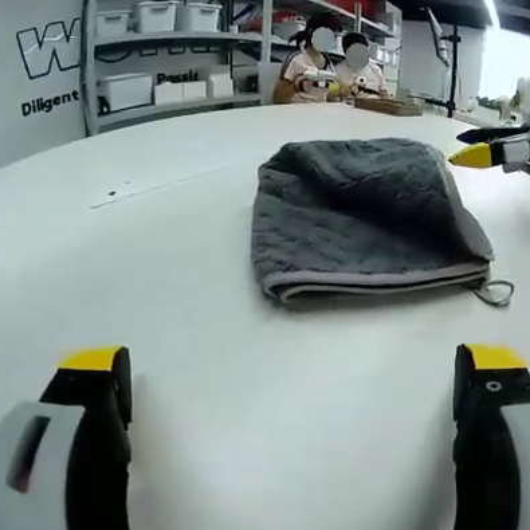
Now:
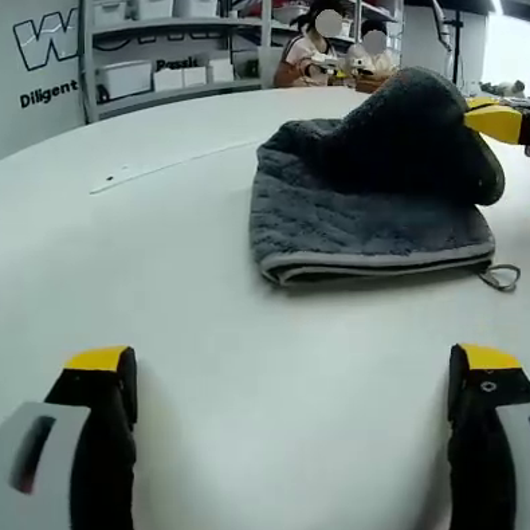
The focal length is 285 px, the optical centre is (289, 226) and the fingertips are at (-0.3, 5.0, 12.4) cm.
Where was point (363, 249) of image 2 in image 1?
[360, 268]
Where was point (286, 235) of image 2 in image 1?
[287, 254]
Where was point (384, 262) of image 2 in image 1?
[381, 280]
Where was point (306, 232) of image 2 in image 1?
[306, 251]
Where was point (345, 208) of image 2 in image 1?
[342, 228]
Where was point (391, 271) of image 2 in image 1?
[388, 289]
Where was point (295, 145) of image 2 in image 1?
[296, 166]
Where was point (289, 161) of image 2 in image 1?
[289, 181]
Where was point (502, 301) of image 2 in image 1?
[497, 315]
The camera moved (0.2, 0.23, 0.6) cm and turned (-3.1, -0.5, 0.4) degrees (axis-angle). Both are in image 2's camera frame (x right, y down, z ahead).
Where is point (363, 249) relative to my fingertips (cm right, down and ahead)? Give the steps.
Match in image 1: (360, 268)
Lens distortion: small
With the camera's turn undone = (360, 268) rotated by (3.1, 0.5, -0.4) degrees = (362, 252)
Parallax in y = 252 - 249 = 3 px, too small to triangulate
Estimated depth ≈ 16.6 cm
Right of the camera = (x - centre x) × depth / focal length = (363 - 289) × 16.6 / 285 = 4.3 cm
Down from the camera = (y - centre y) × depth / focal length = (249 - 226) × 16.6 / 285 = 1.3 cm
From the fingertips = (right, down, depth) - fingertips = (4.3, 1.3, 16.6) - (-0.3, 5.0, 12.4) = (4.6, -3.7, 4.2) cm
Would the fingertips close on that exact spot? no
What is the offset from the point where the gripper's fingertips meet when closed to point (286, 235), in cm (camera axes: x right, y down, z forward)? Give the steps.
Match in image 1: (287, 254)
Lens distortion: small
With the camera's turn undone = (287, 254) rotated by (3.1, 0.5, -0.4) degrees = (290, 239)
Parallax in x = 290 - 286 = 4 px, too small to triangulate
Estimated depth ≈ 17.5 cm
Right of the camera = (x - centre x) × depth / focal length = (286 - 289) × 17.5 / 285 = -0.2 cm
Down from the camera = (y - centre y) × depth / focal length = (235 - 226) × 17.5 / 285 = 0.6 cm
From the fingertips = (right, down, depth) - fingertips = (-0.2, 0.6, 17.5) - (-0.3, 5.0, 12.4) = (0.1, -4.4, 5.1) cm
Would the fingertips close on that exact spot? no
